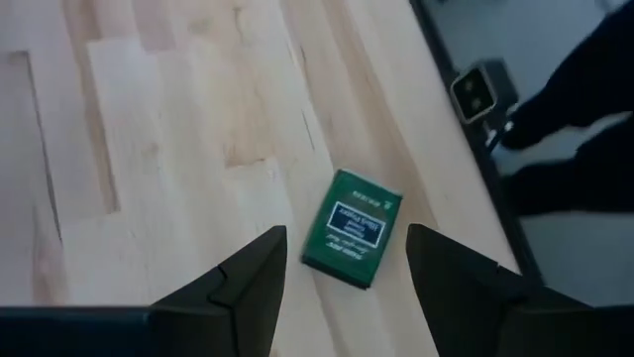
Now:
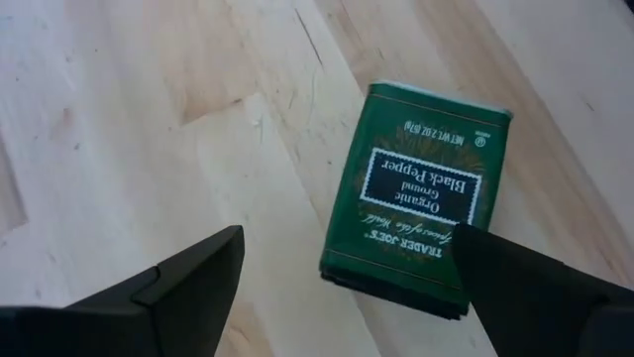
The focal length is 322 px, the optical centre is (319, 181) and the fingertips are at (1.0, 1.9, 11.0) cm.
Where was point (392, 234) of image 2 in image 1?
[339, 245]
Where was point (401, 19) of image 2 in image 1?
[360, 130]
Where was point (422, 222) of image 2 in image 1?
[354, 241]
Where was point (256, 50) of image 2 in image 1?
[276, 131]
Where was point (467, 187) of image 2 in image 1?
[377, 228]
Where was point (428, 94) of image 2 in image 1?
[366, 180]
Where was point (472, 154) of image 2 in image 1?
[382, 212]
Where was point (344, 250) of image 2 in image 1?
[315, 250]
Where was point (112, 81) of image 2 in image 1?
[186, 134]
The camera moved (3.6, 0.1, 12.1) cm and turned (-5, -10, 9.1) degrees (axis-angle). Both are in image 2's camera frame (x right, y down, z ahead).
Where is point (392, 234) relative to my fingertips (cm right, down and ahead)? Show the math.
In image 1: (339, 245)
Lens distortion: small
With the camera's turn undone = (339, 245) rotated by (5, 10, -9.1) degrees = (404, 209)
Parallax in y = 209 − 234 = -25 px
Pixels from centre = 209 − 181 = 28 px
Depth = (focal length × move down − pixels from centre × move ahead) / parallax = (322 × 0.1 − 28 × 12.1) / (-25) = (32.2 − 338.8) / (-25) = -306.6 / (-25) = 12.3 cm
Right of the camera = (x − centre x) × depth / focal length = (392 − 319) × 12.3 / 322 = 2.8 cm
Down from the camera = (y − centre y) × depth / focal length = (234 − 181) × 12.3 / 322 = 2.0 cm
From the fingertips = (right, down, depth) − fingertips = (2.8, 2.0, 12.3) − (1.0, 1.9, 11.0) = (1.8, 0.1, 1.3) cm
Between the fingers? maybe
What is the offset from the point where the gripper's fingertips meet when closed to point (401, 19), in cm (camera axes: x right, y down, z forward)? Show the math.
In image 1: (360, 130)
Lens distortion: small
With the camera's turn undone = (360, 130) rotated by (5, 10, -9.1) degrees = (409, 87)
Parallax in y = 87 − 19 = 68 px
Pixels from centre = 87 − 181 = -94 px
Depth = (focal length × move down − pixels from centre × move ahead) / parallax = (322 × 0.1 − (-94) × 12.1) / 68 = (32.2 − (-1137.4)) / 68 = 1169.6 / 68 = 17.2 cm
Right of the camera = (x − centre x) × depth / focal length = (401 − 319) × 17.2 / 322 = 4.4 cm
Down from the camera = (y − centre y) × depth / focal length = (19 − 181) × 17.2 / 322 = -8.7 cm
From the fingertips = (right, down, depth) − fingertips = (4.4, -8.7, 17.2) − (1.0, 1.9, 11.0) = (3.4, -10.6, 6.2) cm
Between the fingers? no
